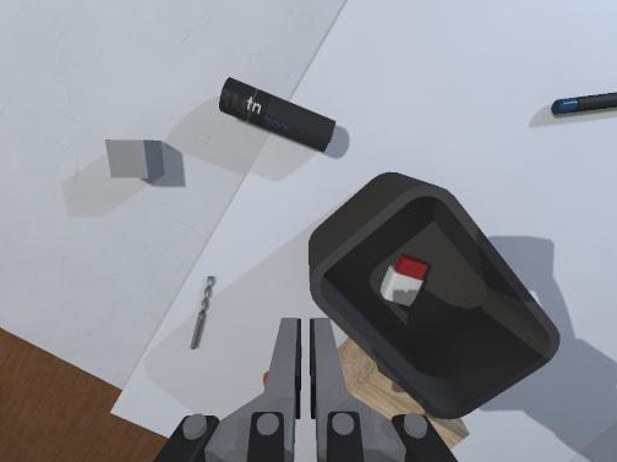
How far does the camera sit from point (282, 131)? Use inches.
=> 7.3
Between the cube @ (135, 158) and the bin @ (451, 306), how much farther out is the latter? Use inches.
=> 2.1
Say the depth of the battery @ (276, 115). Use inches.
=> 7.0
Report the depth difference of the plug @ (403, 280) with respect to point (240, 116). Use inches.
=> 1.2
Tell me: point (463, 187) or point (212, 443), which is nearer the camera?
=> point (212, 443)
